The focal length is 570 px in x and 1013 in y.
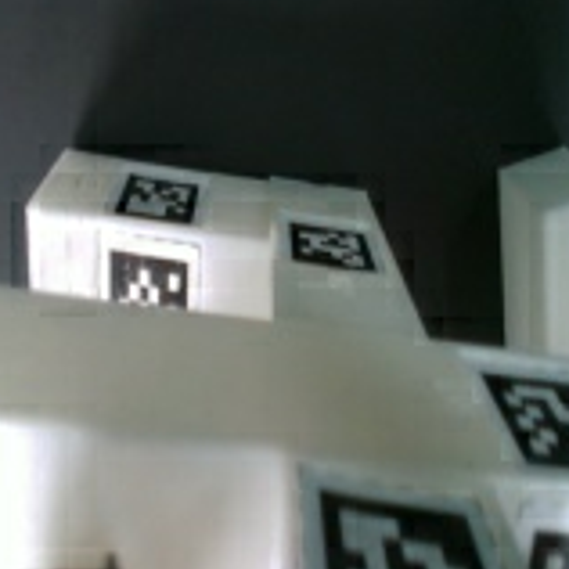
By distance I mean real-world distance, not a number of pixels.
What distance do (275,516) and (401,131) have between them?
11.7 centimetres

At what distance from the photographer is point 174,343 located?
0.088m

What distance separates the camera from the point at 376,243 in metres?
0.141

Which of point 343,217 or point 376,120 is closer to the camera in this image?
point 343,217

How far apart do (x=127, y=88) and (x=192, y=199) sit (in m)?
0.029

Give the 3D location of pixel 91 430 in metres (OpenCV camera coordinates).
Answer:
(-0.024, 0.010, 0.071)

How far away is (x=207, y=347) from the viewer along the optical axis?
88 mm

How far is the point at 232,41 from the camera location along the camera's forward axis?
0.551 ft

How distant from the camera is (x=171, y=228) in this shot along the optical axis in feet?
0.488

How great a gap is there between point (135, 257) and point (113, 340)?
0.064 metres

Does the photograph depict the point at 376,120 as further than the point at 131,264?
Yes

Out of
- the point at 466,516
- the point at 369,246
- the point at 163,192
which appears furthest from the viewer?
the point at 163,192

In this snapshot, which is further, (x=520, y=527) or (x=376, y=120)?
(x=376, y=120)

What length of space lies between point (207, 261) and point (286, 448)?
80 mm

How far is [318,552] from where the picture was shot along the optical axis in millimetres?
63

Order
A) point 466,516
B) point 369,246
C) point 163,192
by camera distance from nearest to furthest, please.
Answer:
point 466,516 → point 369,246 → point 163,192

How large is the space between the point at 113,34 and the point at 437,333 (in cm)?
11.4

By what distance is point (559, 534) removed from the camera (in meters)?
0.086

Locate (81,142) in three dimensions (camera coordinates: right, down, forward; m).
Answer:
(-0.061, -0.024, 0.171)

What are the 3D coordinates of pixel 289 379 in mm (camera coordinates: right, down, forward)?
(1, 9, 93)

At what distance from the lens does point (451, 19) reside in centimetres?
17.0

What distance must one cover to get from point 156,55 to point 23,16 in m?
0.038

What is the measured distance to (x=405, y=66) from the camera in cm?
17.2
